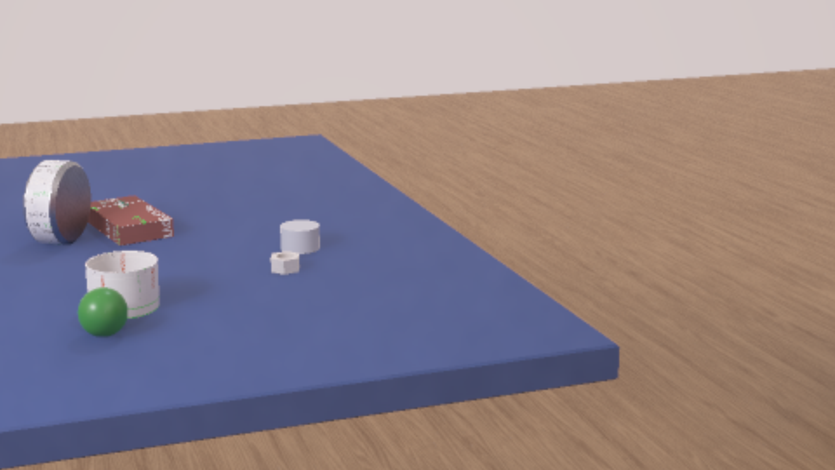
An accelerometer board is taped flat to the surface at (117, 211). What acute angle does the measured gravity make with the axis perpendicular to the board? ~1°
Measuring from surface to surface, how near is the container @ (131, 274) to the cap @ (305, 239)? ~7 inches
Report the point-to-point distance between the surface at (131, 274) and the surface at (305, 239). ~9 inches
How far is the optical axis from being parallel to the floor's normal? ~73°
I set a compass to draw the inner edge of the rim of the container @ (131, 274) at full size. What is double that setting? ~2 inches
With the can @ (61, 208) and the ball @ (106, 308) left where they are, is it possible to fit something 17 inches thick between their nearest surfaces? no
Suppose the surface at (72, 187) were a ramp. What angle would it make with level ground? ~90°
